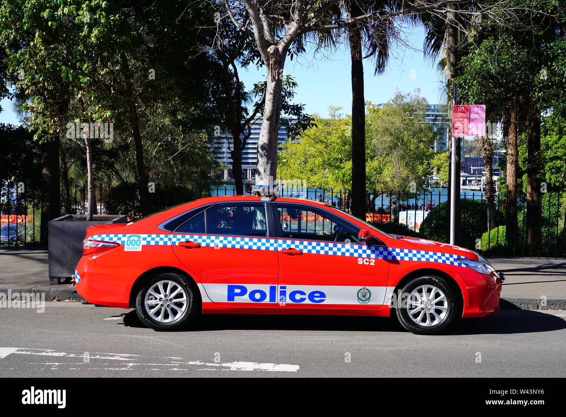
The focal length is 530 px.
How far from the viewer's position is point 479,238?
58.1ft

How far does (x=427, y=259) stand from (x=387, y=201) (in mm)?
53601

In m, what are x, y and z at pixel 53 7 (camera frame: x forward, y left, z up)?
(8.84, 3.81, 3.34)

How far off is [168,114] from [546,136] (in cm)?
1812

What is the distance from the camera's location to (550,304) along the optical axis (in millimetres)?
7766

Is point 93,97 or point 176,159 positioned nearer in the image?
point 93,97

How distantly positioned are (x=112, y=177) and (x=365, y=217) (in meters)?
21.2

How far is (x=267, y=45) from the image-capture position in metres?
9.84

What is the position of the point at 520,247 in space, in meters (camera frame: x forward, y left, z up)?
(14.51, -6.46, -1.06)

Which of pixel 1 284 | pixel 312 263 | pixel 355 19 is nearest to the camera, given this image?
pixel 312 263

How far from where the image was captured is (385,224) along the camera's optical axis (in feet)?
49.3

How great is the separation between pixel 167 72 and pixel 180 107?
3.73m

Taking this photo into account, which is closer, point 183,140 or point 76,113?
point 76,113

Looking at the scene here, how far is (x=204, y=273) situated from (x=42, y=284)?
354cm

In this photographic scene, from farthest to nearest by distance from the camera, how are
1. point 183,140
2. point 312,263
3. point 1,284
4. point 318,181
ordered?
point 318,181 > point 183,140 > point 1,284 > point 312,263

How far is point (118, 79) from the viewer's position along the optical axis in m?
10.4

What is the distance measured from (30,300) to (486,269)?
6.27 m

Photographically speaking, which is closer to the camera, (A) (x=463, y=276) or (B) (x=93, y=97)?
(A) (x=463, y=276)

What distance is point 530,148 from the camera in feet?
57.8

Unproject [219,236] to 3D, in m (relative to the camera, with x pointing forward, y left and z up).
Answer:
(6.20, 0.74, -0.33)

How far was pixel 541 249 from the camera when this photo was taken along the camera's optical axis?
52.5 ft

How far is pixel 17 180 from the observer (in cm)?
1459

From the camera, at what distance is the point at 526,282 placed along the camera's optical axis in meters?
9.16
